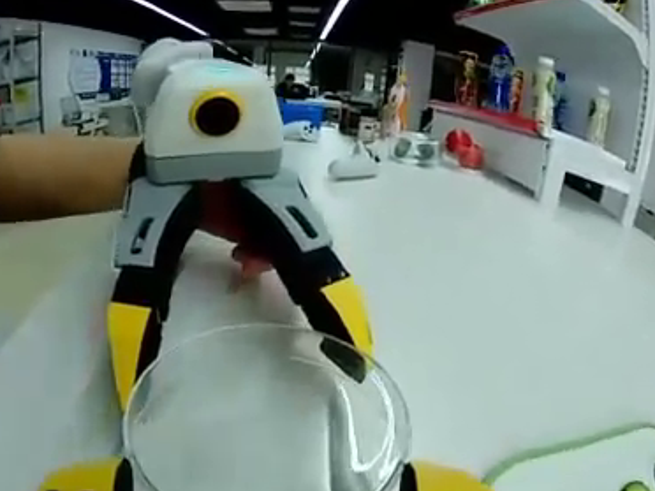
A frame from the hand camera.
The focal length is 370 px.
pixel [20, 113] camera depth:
322.3 cm
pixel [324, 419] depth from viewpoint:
13.8 cm
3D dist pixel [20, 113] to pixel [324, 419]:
514.4 cm
